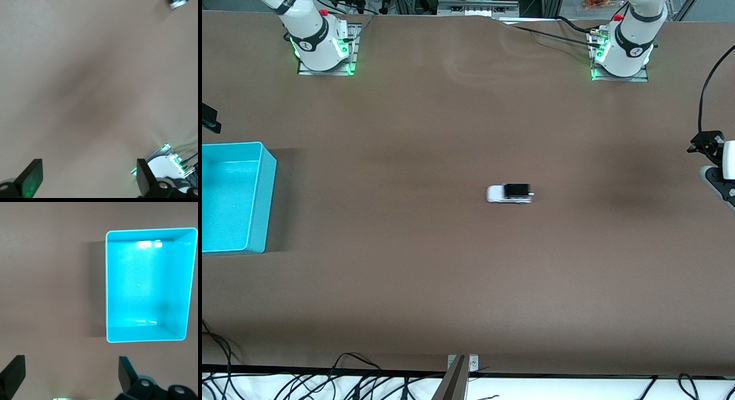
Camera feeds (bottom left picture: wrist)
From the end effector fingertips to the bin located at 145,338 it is 15in.
